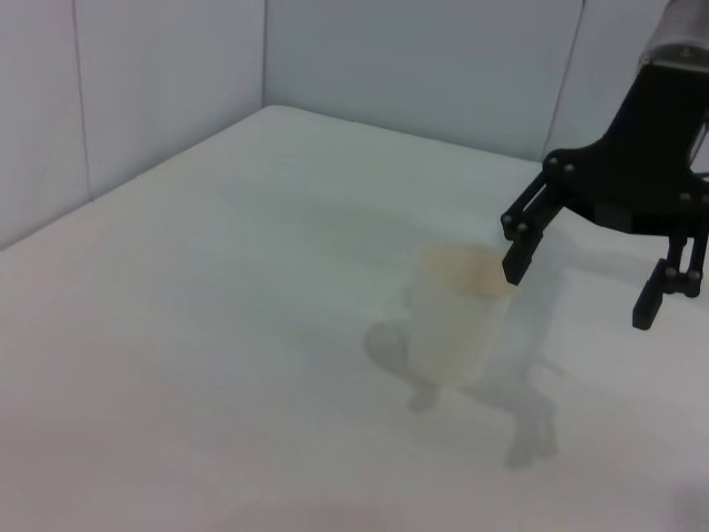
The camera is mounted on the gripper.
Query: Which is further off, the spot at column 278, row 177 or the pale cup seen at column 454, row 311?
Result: the spot at column 278, row 177
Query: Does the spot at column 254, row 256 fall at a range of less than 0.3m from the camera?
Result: nope
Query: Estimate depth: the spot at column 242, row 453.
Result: ~36.5cm
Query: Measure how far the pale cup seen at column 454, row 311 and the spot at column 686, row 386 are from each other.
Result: ~18.5cm
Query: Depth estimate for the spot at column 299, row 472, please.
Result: ~35.9cm
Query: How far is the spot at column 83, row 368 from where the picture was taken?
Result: ~40.8cm
